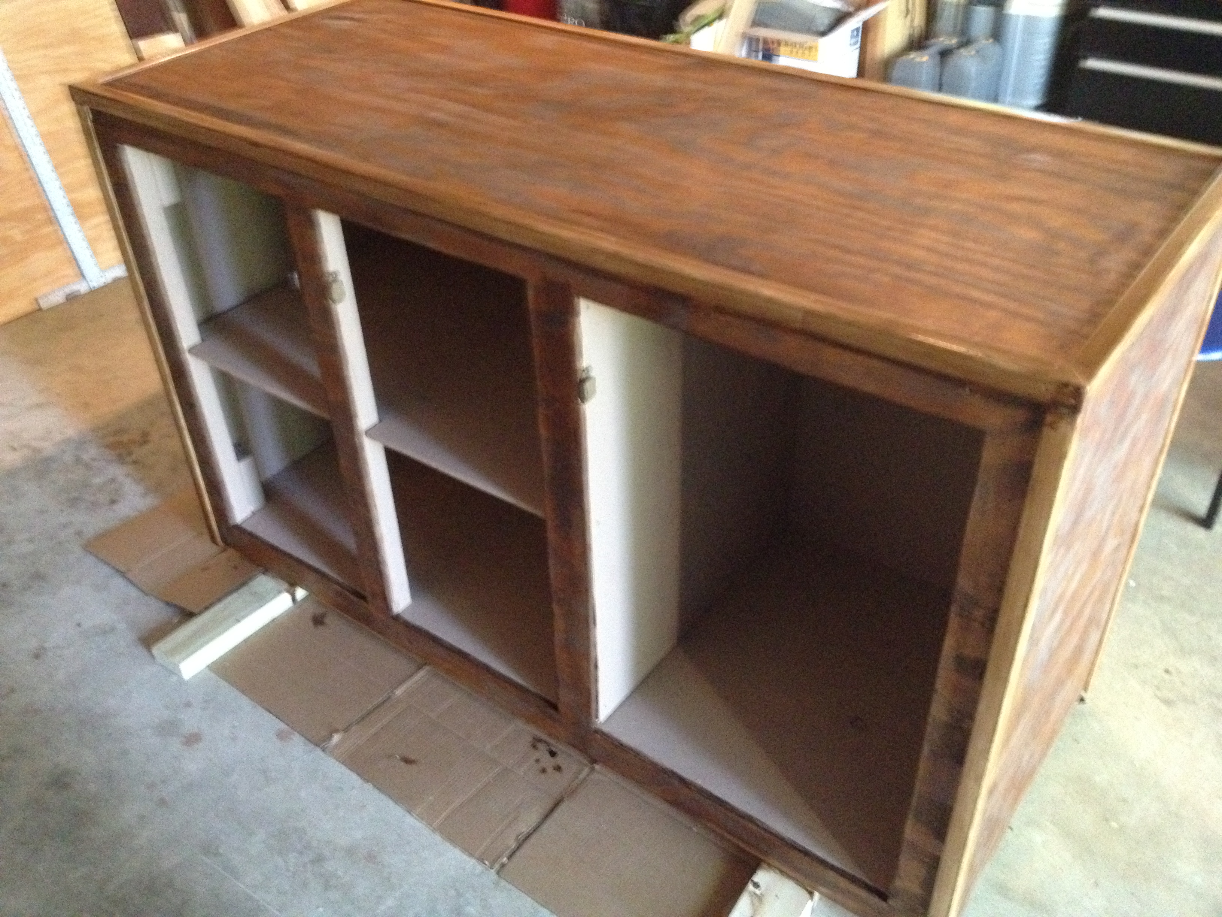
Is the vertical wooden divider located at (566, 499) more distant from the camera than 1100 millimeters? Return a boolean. True
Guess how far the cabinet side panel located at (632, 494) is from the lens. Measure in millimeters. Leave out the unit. 2172
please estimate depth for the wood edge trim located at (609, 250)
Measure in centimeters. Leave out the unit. 186.3
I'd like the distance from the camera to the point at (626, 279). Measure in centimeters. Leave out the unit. 187.3
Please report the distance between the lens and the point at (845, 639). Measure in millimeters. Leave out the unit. 2476
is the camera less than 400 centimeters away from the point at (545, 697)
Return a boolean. True
